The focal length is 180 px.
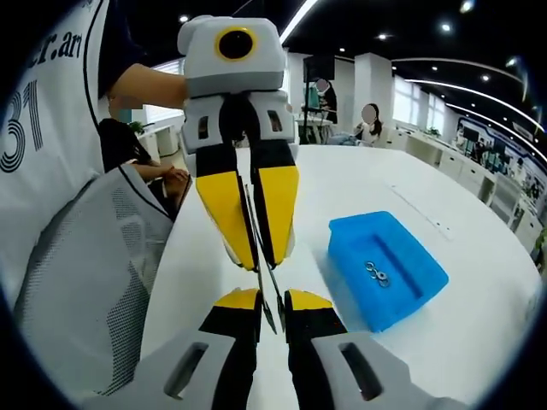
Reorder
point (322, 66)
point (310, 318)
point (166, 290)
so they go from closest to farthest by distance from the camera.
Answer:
point (310, 318)
point (166, 290)
point (322, 66)

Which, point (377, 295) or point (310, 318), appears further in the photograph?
point (377, 295)

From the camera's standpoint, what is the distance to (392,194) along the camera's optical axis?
43.2 centimetres

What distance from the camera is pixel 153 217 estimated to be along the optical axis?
0.29 meters

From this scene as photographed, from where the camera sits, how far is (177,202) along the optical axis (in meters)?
0.77

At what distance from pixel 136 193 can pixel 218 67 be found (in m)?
0.28

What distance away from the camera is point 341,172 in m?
0.56

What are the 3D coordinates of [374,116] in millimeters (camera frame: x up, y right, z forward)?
(1150, 1230, 1782)

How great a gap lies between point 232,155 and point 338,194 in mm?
380

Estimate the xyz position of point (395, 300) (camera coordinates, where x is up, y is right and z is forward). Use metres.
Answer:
(-0.122, 0.160, 0.180)

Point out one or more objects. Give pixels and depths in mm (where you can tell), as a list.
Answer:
- blue container (410,273): 205 mm
- grey mesh chair (95,273)

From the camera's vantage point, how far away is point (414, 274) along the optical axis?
0.648 ft

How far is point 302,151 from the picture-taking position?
0.75 metres

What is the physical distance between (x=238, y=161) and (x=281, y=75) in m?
0.56

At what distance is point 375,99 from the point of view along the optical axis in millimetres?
3095

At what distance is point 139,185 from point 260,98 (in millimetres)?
289

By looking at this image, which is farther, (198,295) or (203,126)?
(198,295)

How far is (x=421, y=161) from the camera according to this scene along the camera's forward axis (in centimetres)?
78.7
